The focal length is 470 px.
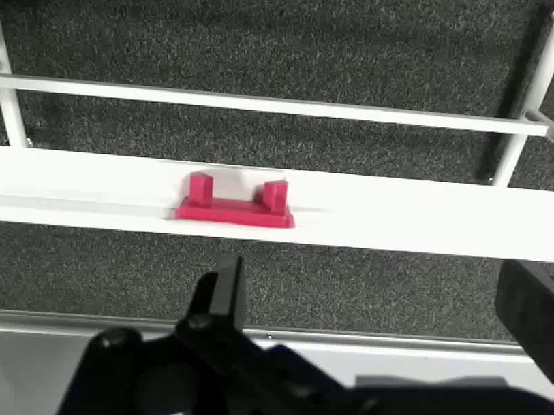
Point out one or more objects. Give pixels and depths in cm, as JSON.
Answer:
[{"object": "red block-like holder", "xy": [236, 211], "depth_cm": 57.1}, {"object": "white tray", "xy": [416, 219], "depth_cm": 64.1}]

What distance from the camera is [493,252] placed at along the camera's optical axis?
684 mm

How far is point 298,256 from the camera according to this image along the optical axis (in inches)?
60.50

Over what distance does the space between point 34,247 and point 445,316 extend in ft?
4.715

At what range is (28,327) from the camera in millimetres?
445

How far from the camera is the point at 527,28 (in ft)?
3.744

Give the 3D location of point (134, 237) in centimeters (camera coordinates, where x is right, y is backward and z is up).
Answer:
(-45.7, -149.8, -9.8)

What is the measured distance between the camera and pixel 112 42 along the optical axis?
1161 mm

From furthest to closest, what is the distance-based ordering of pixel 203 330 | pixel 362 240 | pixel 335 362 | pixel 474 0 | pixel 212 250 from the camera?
pixel 212 250 > pixel 474 0 > pixel 362 240 > pixel 335 362 > pixel 203 330

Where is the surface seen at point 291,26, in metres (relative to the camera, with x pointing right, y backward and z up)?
(0.035, -1.138, 0.439)

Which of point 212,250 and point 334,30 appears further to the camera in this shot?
point 212,250

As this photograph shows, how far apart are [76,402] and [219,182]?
52.2 cm

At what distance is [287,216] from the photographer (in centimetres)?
57.2

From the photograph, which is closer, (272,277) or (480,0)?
(480,0)

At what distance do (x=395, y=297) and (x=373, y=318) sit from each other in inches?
4.79

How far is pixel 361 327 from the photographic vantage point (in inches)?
67.45

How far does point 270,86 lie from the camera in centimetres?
122.0

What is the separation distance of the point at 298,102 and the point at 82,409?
981 millimetres
